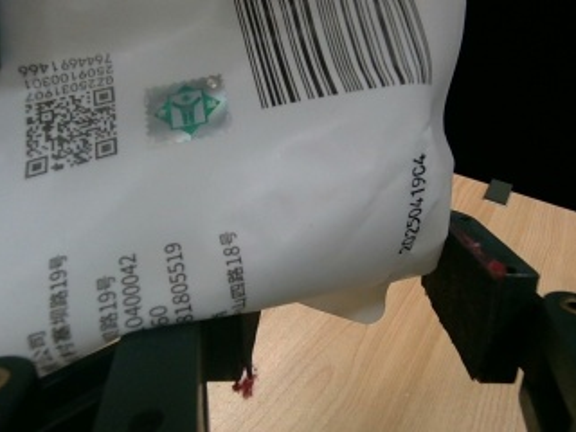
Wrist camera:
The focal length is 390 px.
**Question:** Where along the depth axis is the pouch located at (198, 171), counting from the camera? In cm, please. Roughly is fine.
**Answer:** 6

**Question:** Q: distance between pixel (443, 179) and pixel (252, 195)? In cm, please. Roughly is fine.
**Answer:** 3

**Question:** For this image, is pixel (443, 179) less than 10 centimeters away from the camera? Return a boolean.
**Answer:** true

